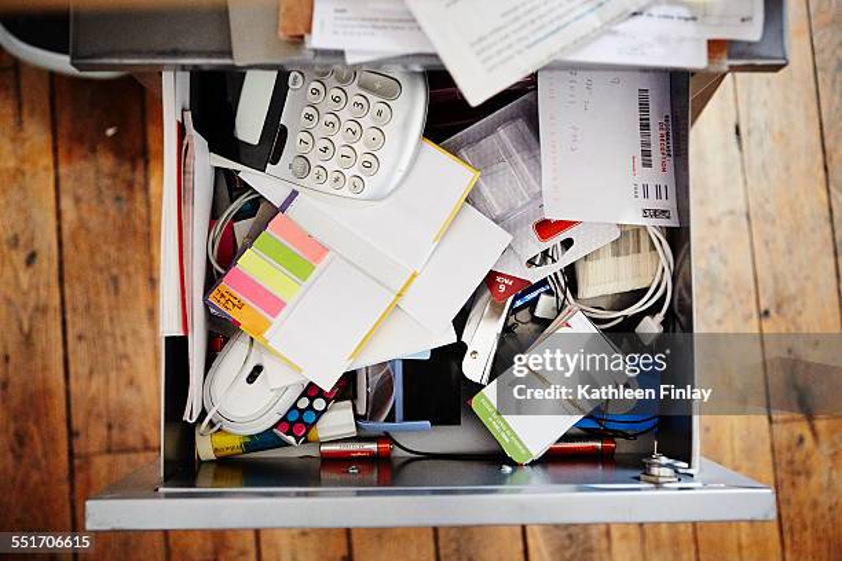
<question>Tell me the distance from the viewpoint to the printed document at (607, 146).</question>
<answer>Measured from the camera, the printed document at (607, 146) is 90.5 cm away.</answer>
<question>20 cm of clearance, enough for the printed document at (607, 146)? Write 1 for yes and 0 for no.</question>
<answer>1</answer>
